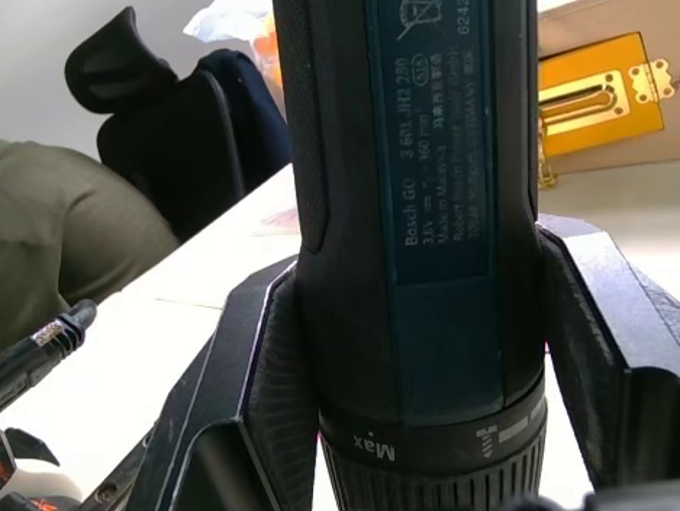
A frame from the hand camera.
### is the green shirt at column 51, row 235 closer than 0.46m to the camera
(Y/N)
N

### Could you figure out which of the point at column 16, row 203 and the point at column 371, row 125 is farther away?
the point at column 16, row 203

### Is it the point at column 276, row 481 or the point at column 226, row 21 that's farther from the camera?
Farther: the point at column 226, row 21

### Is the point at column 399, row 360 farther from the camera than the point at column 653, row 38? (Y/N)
N

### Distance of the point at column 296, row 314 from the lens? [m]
The depth is 0.084m.

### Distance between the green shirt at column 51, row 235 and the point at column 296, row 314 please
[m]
That's roughly 0.875m.

